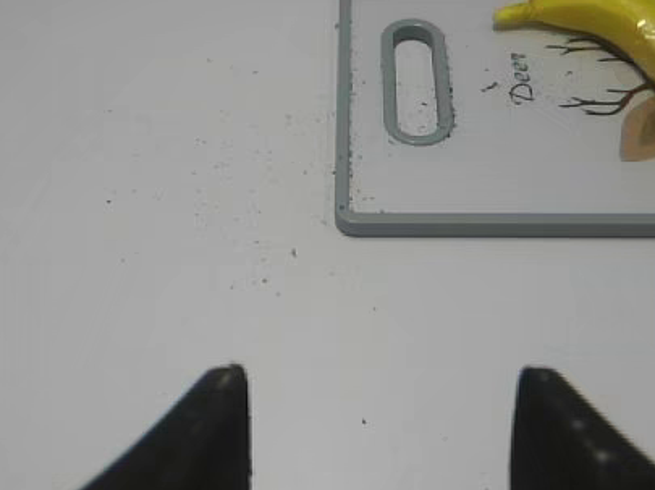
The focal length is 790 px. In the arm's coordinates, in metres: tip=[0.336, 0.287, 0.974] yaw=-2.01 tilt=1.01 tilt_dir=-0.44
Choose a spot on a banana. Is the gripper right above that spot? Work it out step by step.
Banana: pixel (618, 12)
Going straight down, the gripper lands: below the picture
Error right in the picture ≈ 0.144 m
Error up in the picture ≈ 0.337 m
Picture right, in the arm's axes = (cos(yaw), sin(yaw)) = (cos(-2.01), sin(-2.01)) = (-0.425, -0.905)
Picture up, in the arm's axes = (-sin(yaw), cos(yaw)) = (0.905, -0.425)
Move = error right × picture right + error up × picture up = 0.144 × (-0.425, -0.905) + 0.337 × (0.905, -0.425) = (0.244, -0.274) m
Goal = tip + move = (0.336, 0.287) + (0.244, -0.274) = (0.580, 0.013) m
Distance to move = √(0.244² + (-0.274)²) = 0.367 m
Lined up (within 0.02 m)? 0.367 ≥ 0.02, so no
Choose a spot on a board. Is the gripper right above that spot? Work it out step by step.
Board: pixel (529, 133)
Going straight down, the gripper lands: below the picture
Error right in the picture ≈ 0.089 m
Error up in the picture ≈ 0.266 m
Picture right, in the arm's axes = (cos(yaw), sin(yaw)) = (cos(-2.01), sin(-2.01)) = (-0.425, -0.905)
Picture up, in the arm's axes = (-sin(yaw), cos(yaw)) = (0.905, -0.425)
Move = error right × picture right + error up × picture up = 0.089 × (-0.425, -0.905) + 0.266 × (0.905, -0.425) = (0.203, -0.194) m
Goal = tip + move = (0.336, 0.287) + (0.203, -0.194) = (0.539, 0.093) m
Distance to move = √(0.203² + (-0.194)²) = 0.281 m
Lined up (within 0.02 m)? 0.281 ≥ 0.02, so no
